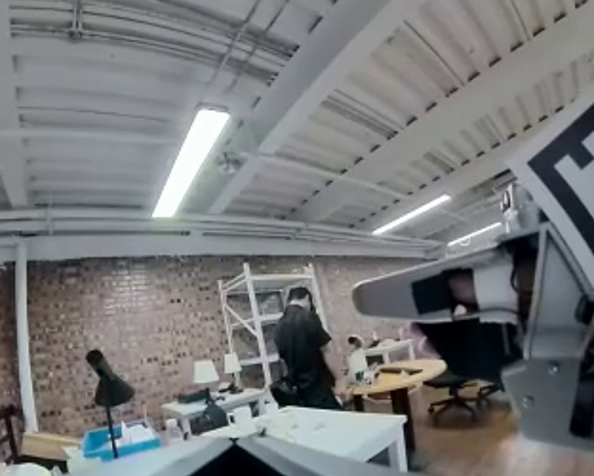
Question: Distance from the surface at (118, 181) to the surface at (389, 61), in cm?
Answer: About 263.2 centimetres, straight-line.

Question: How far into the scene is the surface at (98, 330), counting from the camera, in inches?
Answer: Approximately 87.5 inches.

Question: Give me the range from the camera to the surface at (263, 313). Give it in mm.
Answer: I'd say 3439 millimetres.

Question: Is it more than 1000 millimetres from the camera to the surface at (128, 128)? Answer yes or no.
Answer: yes

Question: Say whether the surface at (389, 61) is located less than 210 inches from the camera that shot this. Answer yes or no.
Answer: yes

